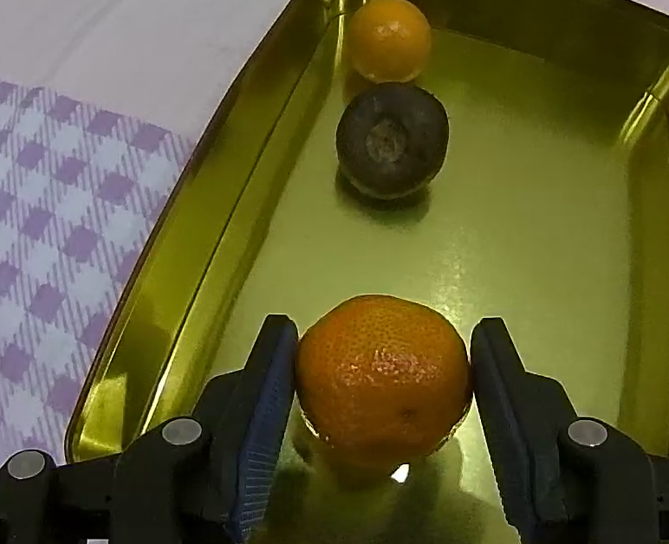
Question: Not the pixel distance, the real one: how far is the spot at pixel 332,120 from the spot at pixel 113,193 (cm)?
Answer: about 9.4 cm

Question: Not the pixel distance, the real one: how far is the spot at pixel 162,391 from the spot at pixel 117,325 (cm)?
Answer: about 4.3 cm

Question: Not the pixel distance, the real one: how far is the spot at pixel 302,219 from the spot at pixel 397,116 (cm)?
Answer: about 5.1 cm

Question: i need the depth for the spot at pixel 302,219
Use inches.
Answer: about 7.6 in

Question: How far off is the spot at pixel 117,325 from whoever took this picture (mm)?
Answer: about 128 mm

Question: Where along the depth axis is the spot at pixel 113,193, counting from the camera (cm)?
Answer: about 19.7 cm

